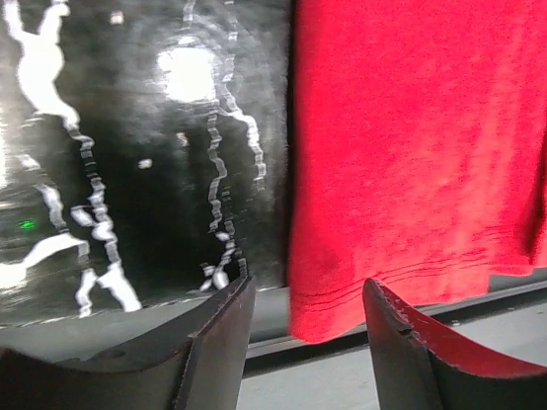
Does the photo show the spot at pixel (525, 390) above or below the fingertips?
below

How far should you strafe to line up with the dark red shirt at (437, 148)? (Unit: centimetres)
5.5 cm to the right

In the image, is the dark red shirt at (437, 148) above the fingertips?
yes

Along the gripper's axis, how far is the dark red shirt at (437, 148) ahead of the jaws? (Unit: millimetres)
52 mm

